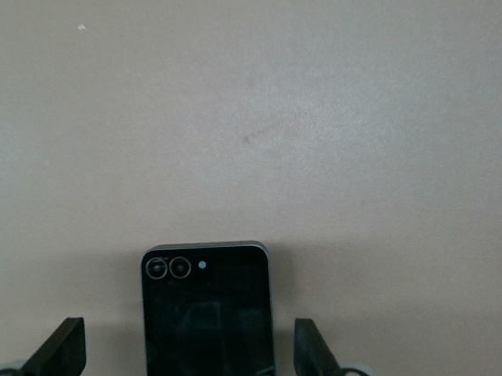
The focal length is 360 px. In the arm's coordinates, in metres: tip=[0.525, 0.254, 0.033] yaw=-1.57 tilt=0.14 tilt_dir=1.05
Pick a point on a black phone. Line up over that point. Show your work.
Black phone: at (206, 291)
Where the gripper would land: (196, 312)
Offset right in the image ≈ 0.005 m
Offset up in the image ≈ 0.010 m
Image right, in the arm's axes = (cos(yaw), sin(yaw)) = (cos(-1.57), sin(-1.57)) = (0.001, -1.000)
Image up, in the arm's axes = (-sin(yaw), cos(yaw)) = (1.000, 0.001)
Move = offset right × image right + offset up × image up = 0.005 × (0.001, -1.000) + 0.010 × (1.000, 0.001) = (0.010, -0.005) m
Goal = tip + move = (0.525, 0.254) + (0.010, -0.005) = (0.535, 0.249) m
Length of the move = √(0.010² + (-0.005)²) = 0.011 m
Lined up to begin with (within 0.02 m)? 0.011 < 0.02, so yes
